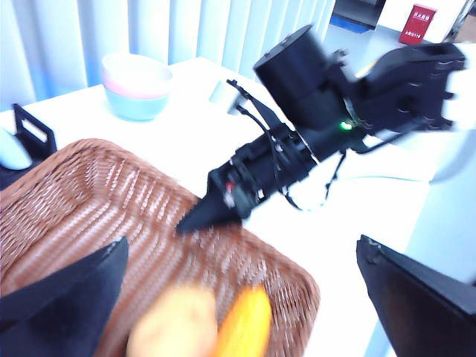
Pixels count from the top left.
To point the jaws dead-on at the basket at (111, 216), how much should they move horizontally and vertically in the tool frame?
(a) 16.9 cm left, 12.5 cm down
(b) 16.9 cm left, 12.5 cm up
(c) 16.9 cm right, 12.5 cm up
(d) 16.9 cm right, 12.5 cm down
(a) 16.9 cm left, 12.5 cm down
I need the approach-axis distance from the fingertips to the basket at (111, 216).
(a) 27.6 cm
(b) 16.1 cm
(a) 27.6 cm
